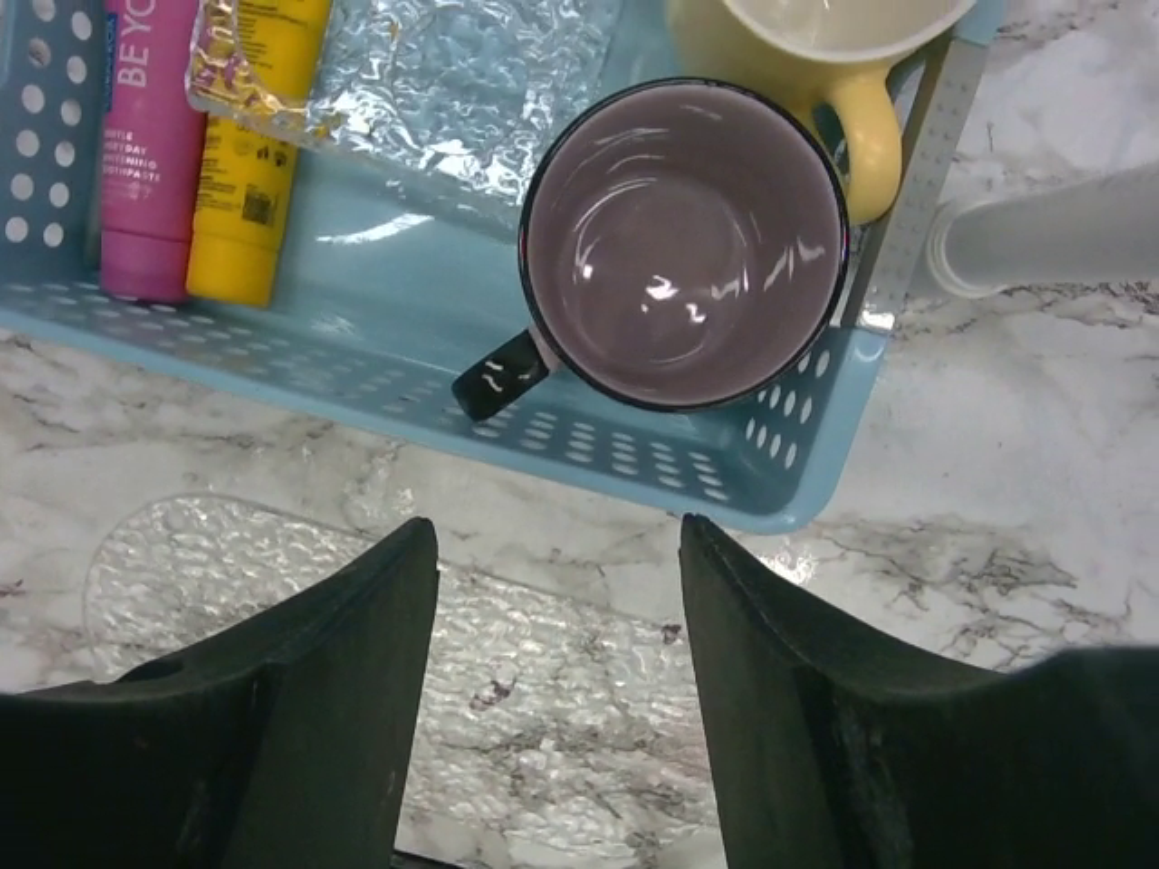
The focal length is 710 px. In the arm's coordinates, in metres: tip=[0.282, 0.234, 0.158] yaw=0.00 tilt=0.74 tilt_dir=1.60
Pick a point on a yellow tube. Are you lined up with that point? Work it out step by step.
Yellow tube: pixel (247, 167)
Where the gripper would land, going straight down: (572, 479)
Error right in the picture ≈ -0.115 m
Error up in the picture ≈ 0.104 m
Picture right, in the arm's axes = (cos(yaw), sin(yaw)) = (cos(0.00), sin(0.00)) = (1.000, 0.000)
Picture up, in the arm's axes = (-sin(yaw), cos(yaw)) = (0.000, 1.000)
Move = error right * picture right + error up * picture up = -0.115 * (1.000, 0.000) + 0.104 * (0.000, 1.000) = (-0.115, 0.104) m
Goal = tip + move = (0.282, 0.234) + (-0.115, 0.104) = (0.167, 0.338) m
Distance to move = sqrt((-0.115)^2 + 0.104^2) = 0.155 m
Lined up (within 0.02 m)? 0.155 >= 0.02, so no
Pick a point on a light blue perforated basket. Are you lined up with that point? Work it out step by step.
Light blue perforated basket: pixel (368, 334)
Where the gripper would land, going straight down: (572, 479)
Error right in the picture ≈ -0.086 m
Error up in the picture ≈ 0.045 m
Picture right, in the arm's axes = (cos(yaw), sin(yaw)) = (cos(0.00), sin(0.00)) = (1.000, 0.000)
Picture up, in the arm's axes = (-sin(yaw), cos(yaw)) = (0.000, 1.000)
Move = error right * picture right + error up * picture up = -0.086 * (1.000, 0.000) + 0.045 * (0.000, 1.000) = (-0.086, 0.045) m
Goal = tip + move = (0.282, 0.234) + (-0.086, 0.045) = (0.196, 0.279) m
Distance to move = sqrt((-0.086)^2 + 0.045^2) = 0.097 m
Lined up (within 0.02 m)? 0.097 >= 0.02, so no
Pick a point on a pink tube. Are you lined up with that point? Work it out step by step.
Pink tube: pixel (154, 136)
Where the gripper would land, going straight down: (572, 479)
Error right in the picture ≈ -0.143 m
Error up in the picture ≈ 0.113 m
Picture right, in the arm's axes = (cos(yaw), sin(yaw)) = (cos(0.00), sin(0.00)) = (1.000, 0.000)
Picture up, in the arm's axes = (-sin(yaw), cos(yaw)) = (0.000, 1.000)
Move = error right * picture right + error up * picture up = -0.143 * (1.000, 0.000) + 0.113 * (0.000, 1.000) = (-0.143, 0.113) m
Goal = tip + move = (0.282, 0.234) + (-0.143, 0.113) = (0.139, 0.347) m
Distance to move = sqrt((-0.143)^2 + 0.113^2) = 0.182 m
Lined up (within 0.02 m)? 0.182 >= 0.02, so no
